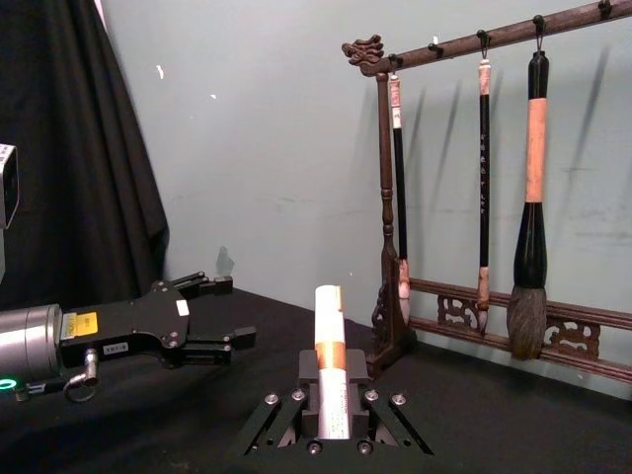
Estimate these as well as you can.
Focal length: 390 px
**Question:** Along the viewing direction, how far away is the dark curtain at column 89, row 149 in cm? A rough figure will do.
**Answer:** around 85 cm

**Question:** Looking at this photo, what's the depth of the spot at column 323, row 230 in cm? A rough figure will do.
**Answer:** around 59 cm

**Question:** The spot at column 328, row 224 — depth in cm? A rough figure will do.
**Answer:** around 59 cm

